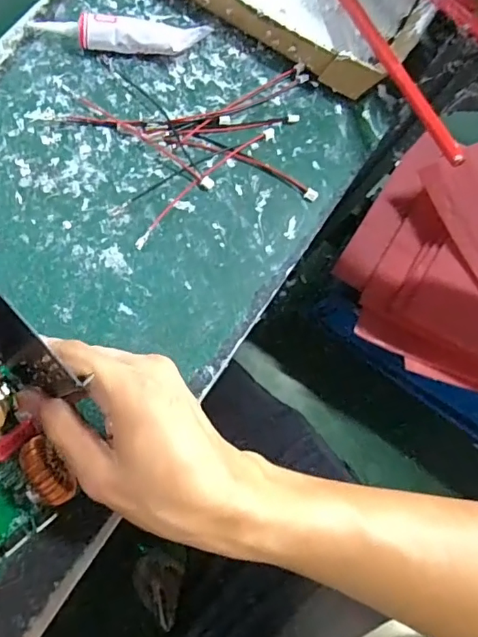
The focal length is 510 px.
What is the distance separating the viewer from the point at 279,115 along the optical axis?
382 millimetres

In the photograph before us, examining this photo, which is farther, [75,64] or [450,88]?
[450,88]

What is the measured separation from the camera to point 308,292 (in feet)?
3.755

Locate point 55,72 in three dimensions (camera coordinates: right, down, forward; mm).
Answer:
(-142, -191, 359)

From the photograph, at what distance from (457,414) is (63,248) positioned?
95.9cm

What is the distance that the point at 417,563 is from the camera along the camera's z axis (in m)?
0.288

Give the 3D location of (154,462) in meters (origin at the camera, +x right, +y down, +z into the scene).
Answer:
(-0.040, 0.065, 0.241)

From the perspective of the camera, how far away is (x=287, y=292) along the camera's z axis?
3.777 ft

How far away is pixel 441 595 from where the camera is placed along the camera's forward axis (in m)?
0.296

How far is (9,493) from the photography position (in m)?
0.310

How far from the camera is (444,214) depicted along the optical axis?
0.905m

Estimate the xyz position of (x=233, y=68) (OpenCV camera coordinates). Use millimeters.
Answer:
(-4, -199, 384)

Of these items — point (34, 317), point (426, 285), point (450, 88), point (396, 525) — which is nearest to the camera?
point (396, 525)

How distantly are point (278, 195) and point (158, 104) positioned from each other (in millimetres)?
116

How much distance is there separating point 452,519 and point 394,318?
0.603 meters

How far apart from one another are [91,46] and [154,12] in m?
0.067

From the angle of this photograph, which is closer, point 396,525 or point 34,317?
point 396,525

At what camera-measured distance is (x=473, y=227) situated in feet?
2.973

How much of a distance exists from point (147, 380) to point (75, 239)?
148 millimetres

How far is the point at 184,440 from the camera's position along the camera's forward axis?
0.830ft

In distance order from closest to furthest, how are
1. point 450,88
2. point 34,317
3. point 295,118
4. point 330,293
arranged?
point 34,317 < point 295,118 < point 450,88 < point 330,293

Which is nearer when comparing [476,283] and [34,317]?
[34,317]

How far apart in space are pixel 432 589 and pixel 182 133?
315mm
